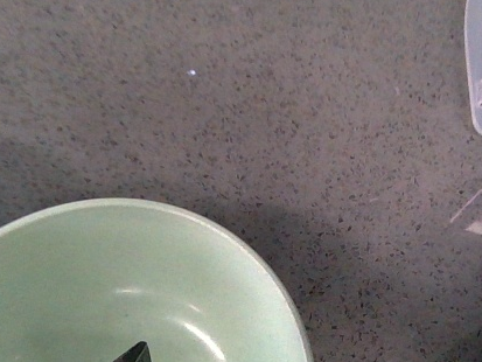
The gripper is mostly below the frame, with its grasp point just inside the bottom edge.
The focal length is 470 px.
Would you say the green bowl at (47, 298) is left or right of the gripper?
Answer: left
